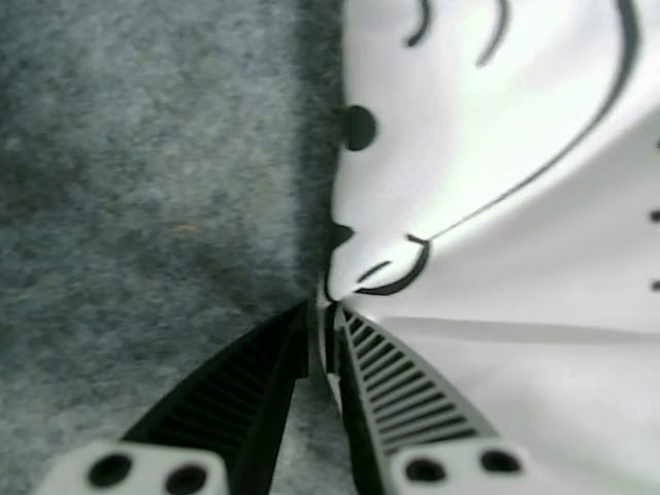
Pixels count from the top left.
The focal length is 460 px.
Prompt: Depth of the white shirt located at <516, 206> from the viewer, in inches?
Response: Approximately 4.6 in.

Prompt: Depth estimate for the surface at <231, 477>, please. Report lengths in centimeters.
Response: Its depth is about 7.3 cm.

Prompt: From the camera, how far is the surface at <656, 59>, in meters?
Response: Its depth is about 0.115 m.

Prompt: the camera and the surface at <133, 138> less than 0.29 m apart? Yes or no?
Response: Yes.

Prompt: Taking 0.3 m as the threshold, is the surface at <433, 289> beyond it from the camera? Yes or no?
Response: No.

